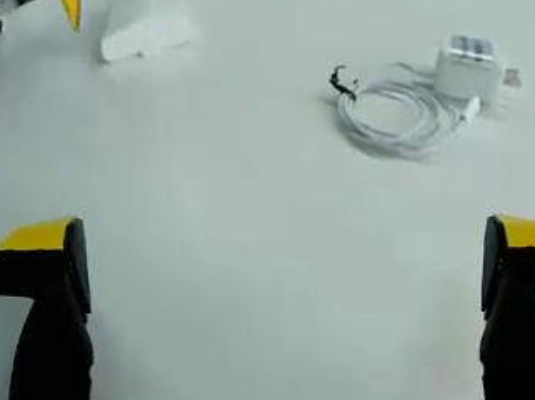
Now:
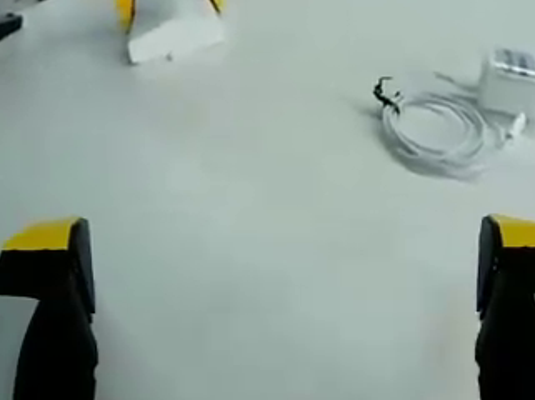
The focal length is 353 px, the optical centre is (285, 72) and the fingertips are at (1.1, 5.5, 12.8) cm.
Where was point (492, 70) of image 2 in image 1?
[447, 57]
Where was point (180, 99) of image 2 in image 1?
[150, 95]
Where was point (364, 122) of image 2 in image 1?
[322, 110]
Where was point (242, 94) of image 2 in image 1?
[208, 88]
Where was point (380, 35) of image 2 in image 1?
[343, 29]
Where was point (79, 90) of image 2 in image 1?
[55, 90]
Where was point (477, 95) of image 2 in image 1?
[433, 81]
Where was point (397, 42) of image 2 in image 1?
[362, 37]
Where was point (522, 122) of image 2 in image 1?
[476, 105]
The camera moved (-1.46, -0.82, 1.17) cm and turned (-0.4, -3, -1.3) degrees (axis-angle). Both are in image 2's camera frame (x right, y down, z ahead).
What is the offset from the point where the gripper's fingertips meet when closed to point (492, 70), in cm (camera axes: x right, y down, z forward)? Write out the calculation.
In image 1: (447, 57)
Lens distortion: too large to triangulate
Depth ~ 19.6 cm
Right of the camera ~ 13.1 cm
Down from the camera ~ -0.1 cm
From the fingertips = (right, down, depth) - fingertips = (13.1, -0.1, 19.6) - (1.1, 5.5, 12.8) = (12.0, -5.6, 6.8) cm
Would closing now pinch that exact spot? no
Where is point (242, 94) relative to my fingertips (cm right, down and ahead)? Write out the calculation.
In image 1: (208, 88)
Lens distortion: too large to triangulate
Depth ~ 25.8 cm
Right of the camera = (x - centre x) * depth / focal length = (242 - 285) * 25.8 / 353 = -3.1 cm
Down from the camera = (y - centre y) * depth / focal length = (94 - 72) * 25.8 / 353 = 1.6 cm
From the fingertips = (right, down, depth) - fingertips = (-3.1, 1.6, 25.8) - (1.1, 5.5, 12.8) = (-4.2, -3.9, 13.0) cm
Would closing now pinch that exact spot? no
